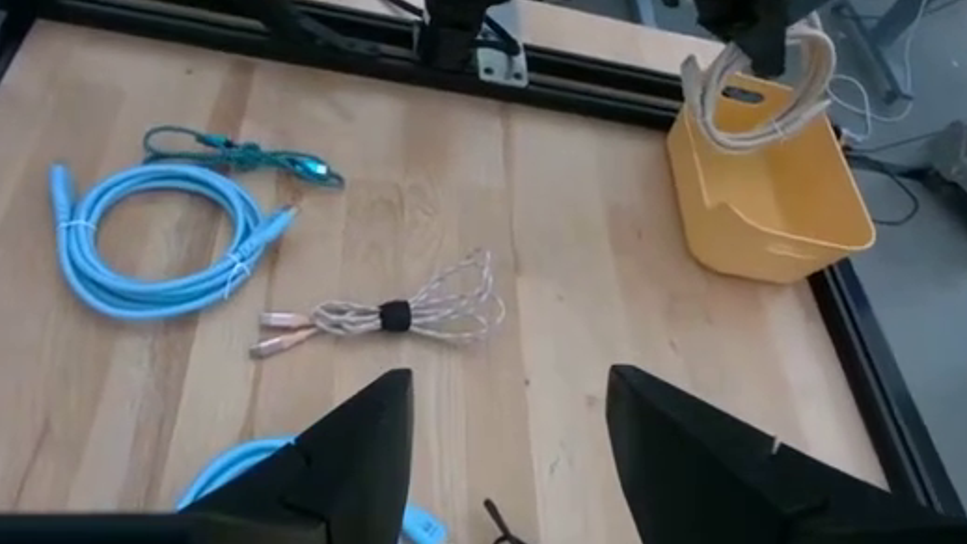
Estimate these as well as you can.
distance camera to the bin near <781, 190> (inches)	24.2
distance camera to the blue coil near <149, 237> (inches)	17.1
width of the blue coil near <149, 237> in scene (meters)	0.137
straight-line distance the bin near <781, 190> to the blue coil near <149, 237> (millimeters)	588
